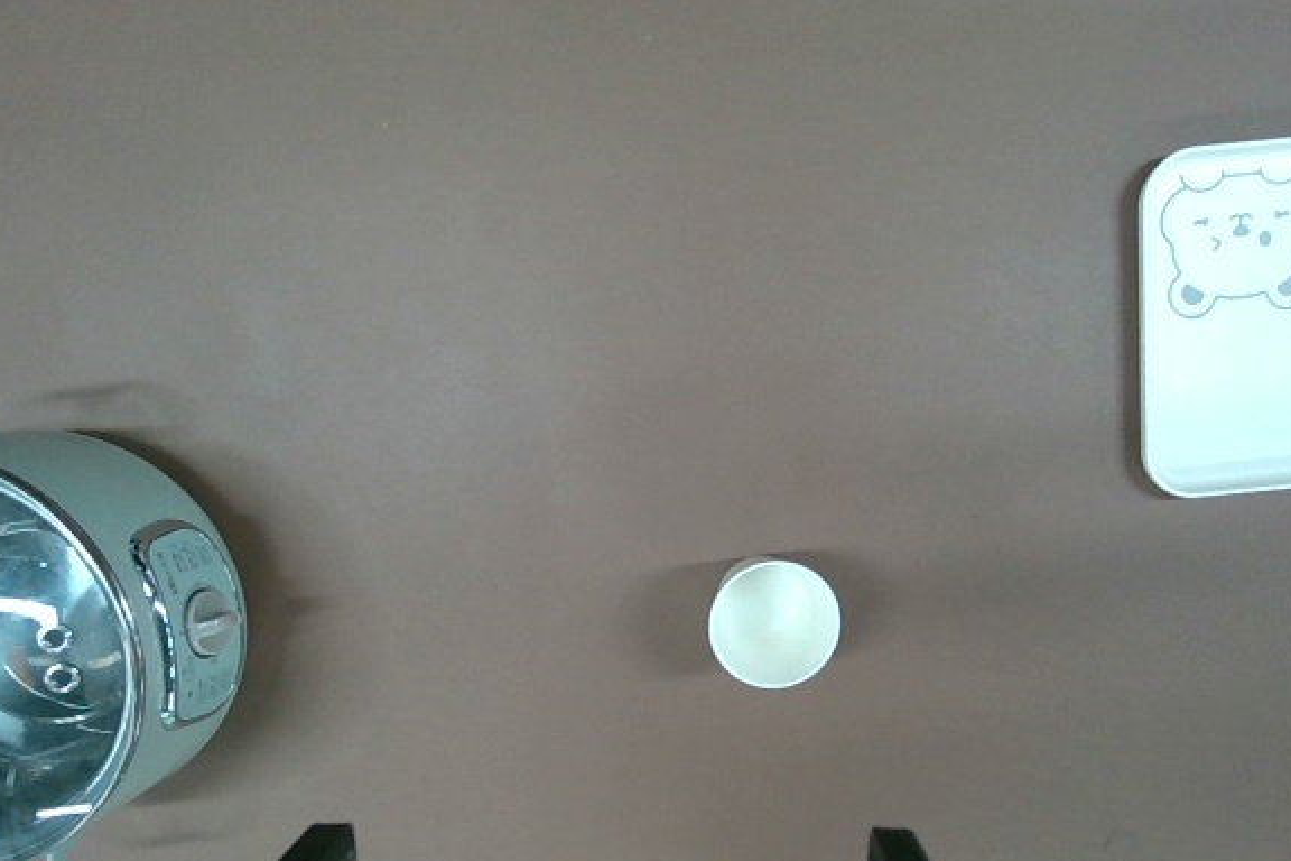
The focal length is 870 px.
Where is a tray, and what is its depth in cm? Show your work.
Pixel: (1289, 424)
Endpoints: (1257, 140), (1257, 492)
Size in pixels = 492 - 140 = 352 px
Actual size ≈ 22.4 cm
Distance = focal length × actual size / size in pixels = 870 × 22.4 / 352 = 55.4 cm
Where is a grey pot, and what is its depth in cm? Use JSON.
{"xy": [178, 738], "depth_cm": 52.3}
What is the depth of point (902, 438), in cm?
57.7
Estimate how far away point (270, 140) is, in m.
0.550
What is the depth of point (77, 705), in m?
0.540
